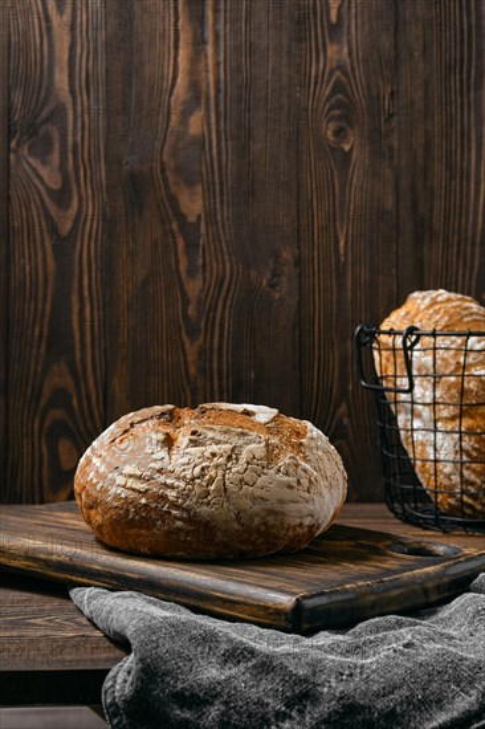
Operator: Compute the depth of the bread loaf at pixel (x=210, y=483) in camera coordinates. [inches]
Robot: It's roughly 43.2 inches from the lens.
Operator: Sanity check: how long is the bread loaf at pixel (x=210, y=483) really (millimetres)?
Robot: Approximately 210 millimetres.
